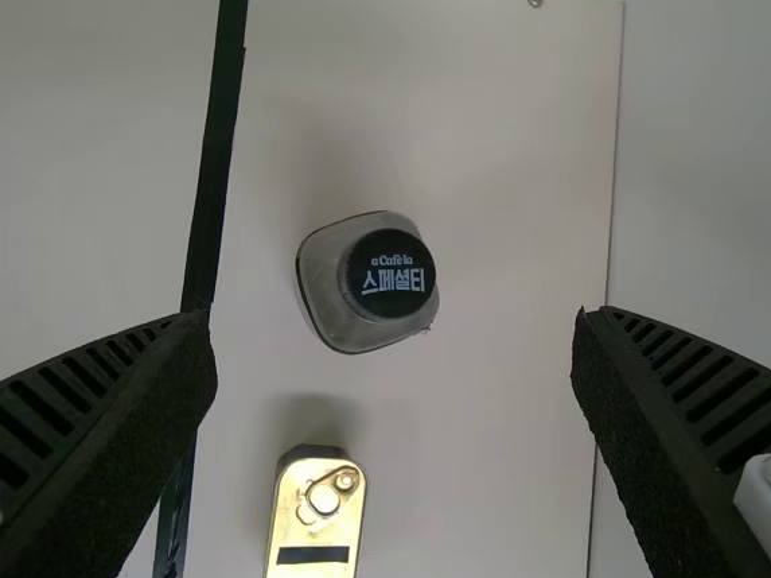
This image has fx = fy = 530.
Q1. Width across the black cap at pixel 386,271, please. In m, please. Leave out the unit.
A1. 0.04

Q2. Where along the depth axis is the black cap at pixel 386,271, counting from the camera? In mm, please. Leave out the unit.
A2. 217

